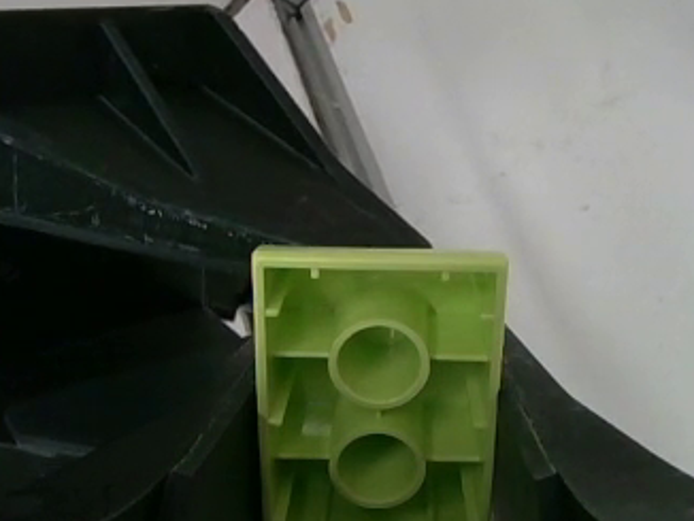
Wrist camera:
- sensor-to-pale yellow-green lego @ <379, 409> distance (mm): 110
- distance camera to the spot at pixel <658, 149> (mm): 447
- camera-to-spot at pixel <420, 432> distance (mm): 114
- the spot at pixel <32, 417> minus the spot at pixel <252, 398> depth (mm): 46
